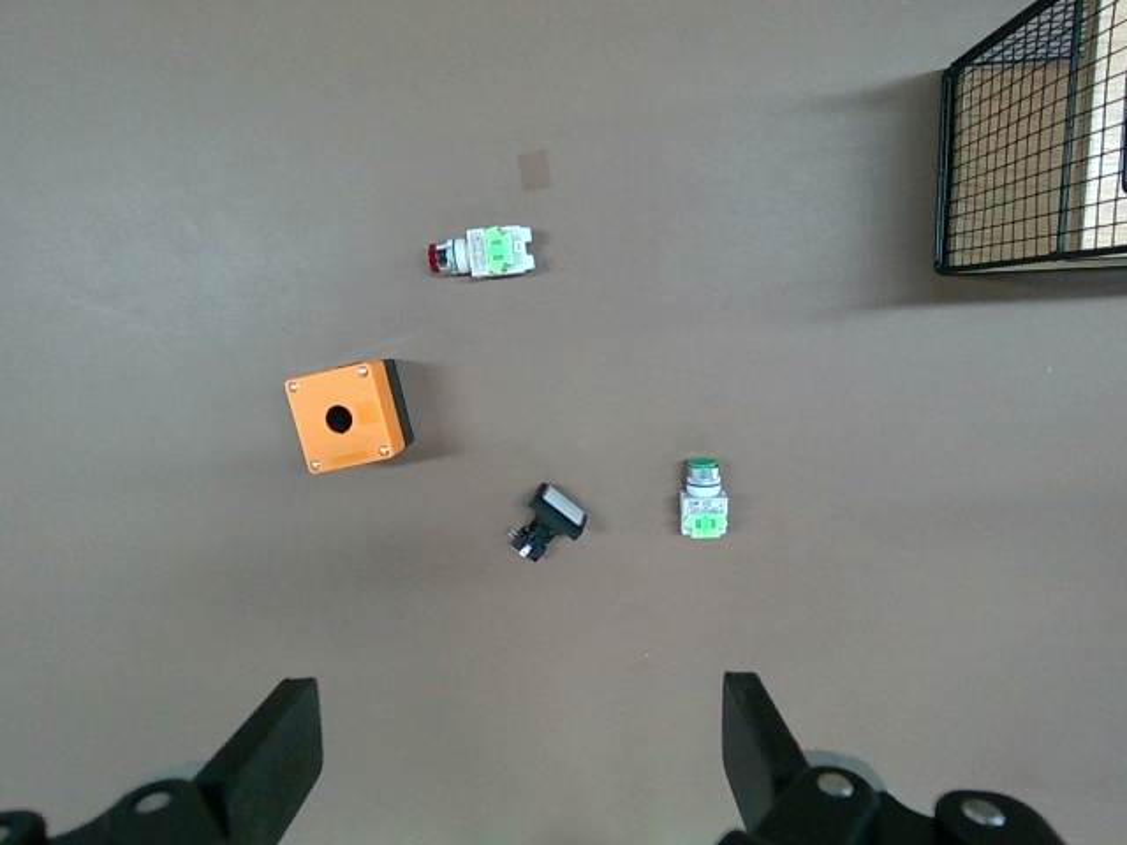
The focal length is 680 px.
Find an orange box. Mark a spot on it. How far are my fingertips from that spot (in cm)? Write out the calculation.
Where the fingertips would meet: at (526, 688), depth ≈ 16.4 cm
Orange box: at (349, 409), depth ≈ 52.7 cm
Ahead = object depth - fingertip depth = 52.7 - 16.4 = 36.3 cm
Right of the fingertips ≈ -15.9 cm
Down from the fingertips ≈ -7.8 cm
Total distance = sqrt(ahead^2 + right^2 + down^2) = sqrt(36.3^2 + (-15.9)^2 + (-7.8)^2) = 40.4 cm
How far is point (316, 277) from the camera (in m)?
0.575
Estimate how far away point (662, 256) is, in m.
0.559
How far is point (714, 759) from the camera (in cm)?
63.5
